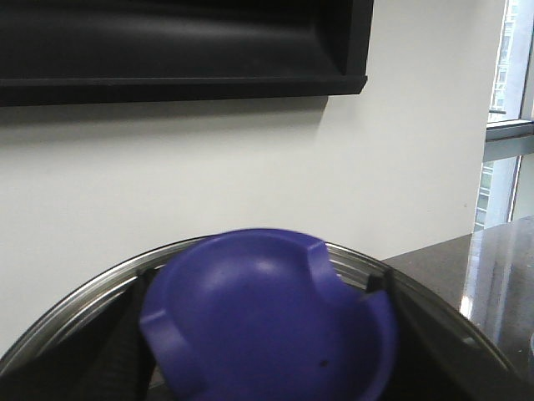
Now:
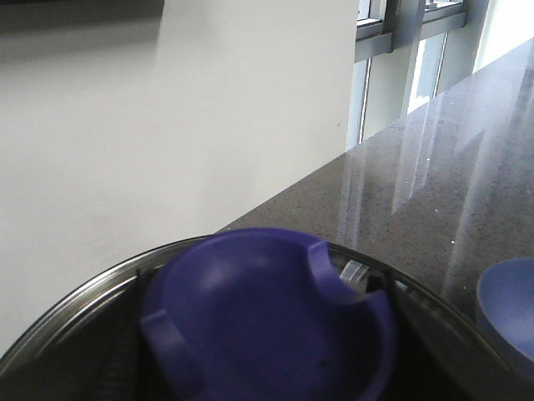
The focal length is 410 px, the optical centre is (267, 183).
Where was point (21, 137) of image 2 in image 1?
[233, 173]
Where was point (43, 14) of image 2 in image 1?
[259, 105]
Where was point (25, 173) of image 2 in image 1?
[230, 196]
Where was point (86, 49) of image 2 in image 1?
[277, 126]
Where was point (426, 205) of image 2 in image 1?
out of view
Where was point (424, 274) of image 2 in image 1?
[528, 339]
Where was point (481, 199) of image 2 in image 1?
out of view
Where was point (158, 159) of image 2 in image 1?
[308, 204]
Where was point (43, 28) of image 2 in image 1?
[257, 113]
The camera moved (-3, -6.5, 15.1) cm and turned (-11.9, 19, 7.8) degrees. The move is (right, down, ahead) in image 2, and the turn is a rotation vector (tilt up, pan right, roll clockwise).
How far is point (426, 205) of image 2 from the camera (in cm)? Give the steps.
Match in image 1: out of view, so can't triangulate
Estimated depth ≈ 61.8 cm
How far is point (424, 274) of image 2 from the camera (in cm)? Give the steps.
Match in image 1: (528, 339)
Lens distortion: small
Corrected for the turn = (528, 339) rotated by (11.9, -19, -7.8) degrees = (368, 211)
Disparity in y = 211 − 274 = -63 px
Pixels from centre = 211 − 183 = 28 px
Depth = (focal length × move down − pixels from centre × move ahead) / disparity = (410 × (-6.5) − 28 × 15.1) / (-63) = (-2665 − 422.8) / (-63) = -3087.8 / (-63) = 49.0 cm
